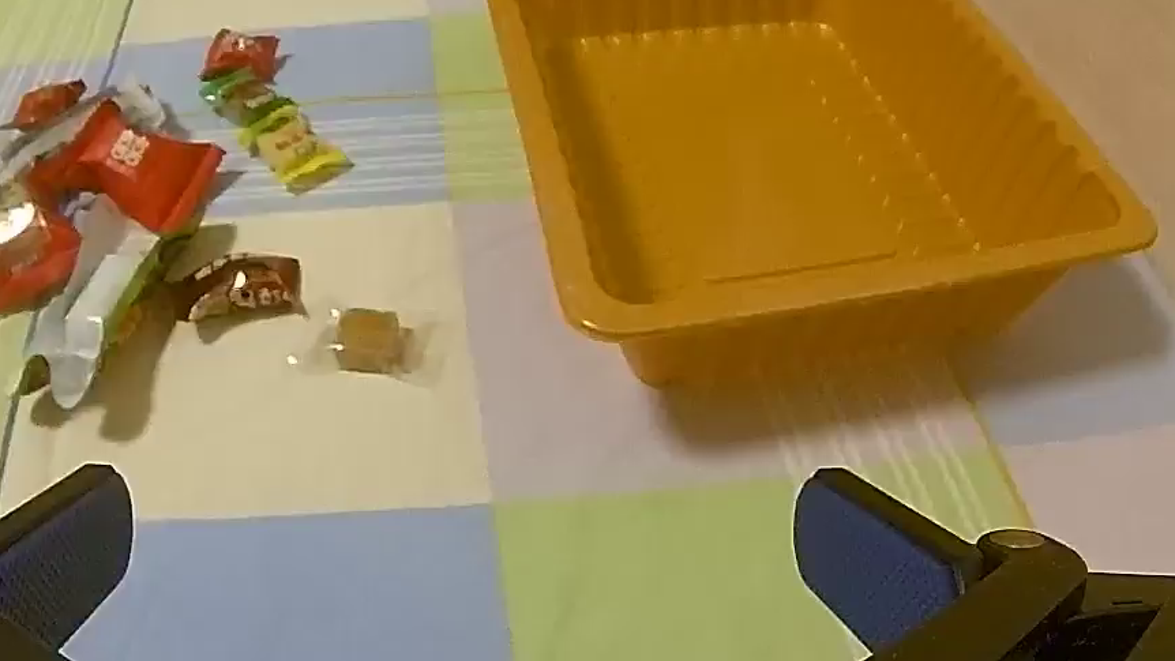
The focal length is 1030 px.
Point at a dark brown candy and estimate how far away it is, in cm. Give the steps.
Pixel: (243, 292)
Opposite edges: (174, 295), (300, 279)
Apparent size = √((300 − 174)² + (295 − 279)²) = 127 px
Actual size ≈ 5.0 cm
Distance from the camera = focal length × actual size / apparent size = 1030 × 5.0 / 127 = 40.6 cm
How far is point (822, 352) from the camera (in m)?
0.337
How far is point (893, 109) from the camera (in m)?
0.444
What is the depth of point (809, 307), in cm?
28.0
